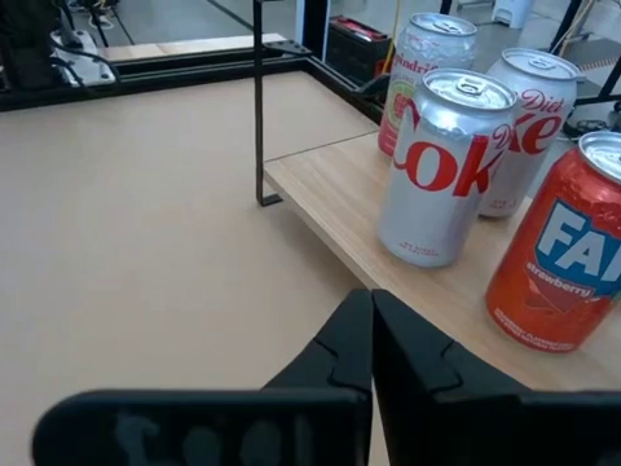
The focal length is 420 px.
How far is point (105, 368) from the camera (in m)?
0.27
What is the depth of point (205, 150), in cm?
47.6
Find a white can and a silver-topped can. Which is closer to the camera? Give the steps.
White can: at (457, 124), depth ≈ 23.0 cm
Silver-topped can: at (436, 39), depth ≈ 32.9 cm
Depths: 23.0 < 32.9
Closer to the camera: white can
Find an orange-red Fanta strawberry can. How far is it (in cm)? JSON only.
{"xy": [612, 207], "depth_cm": 18.4}
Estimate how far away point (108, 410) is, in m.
0.03
